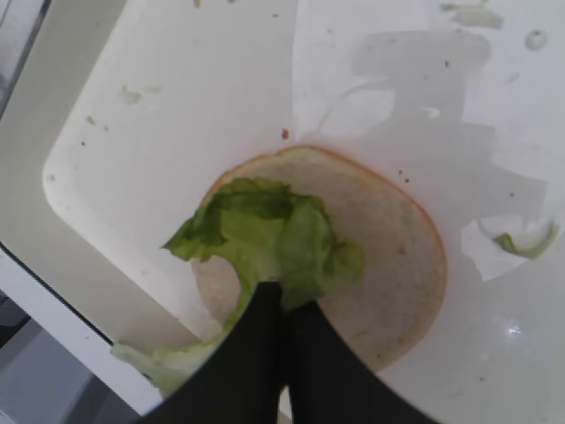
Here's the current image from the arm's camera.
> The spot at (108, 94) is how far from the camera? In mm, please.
roughly 172 mm
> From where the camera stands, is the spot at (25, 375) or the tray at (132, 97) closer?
the tray at (132, 97)
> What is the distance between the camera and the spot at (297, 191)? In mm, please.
roughly 149 mm
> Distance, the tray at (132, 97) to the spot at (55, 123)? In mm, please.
roughly 37 mm
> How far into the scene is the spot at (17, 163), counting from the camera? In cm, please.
roughly 18.1 cm
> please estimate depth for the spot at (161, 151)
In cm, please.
roughly 17.3 cm
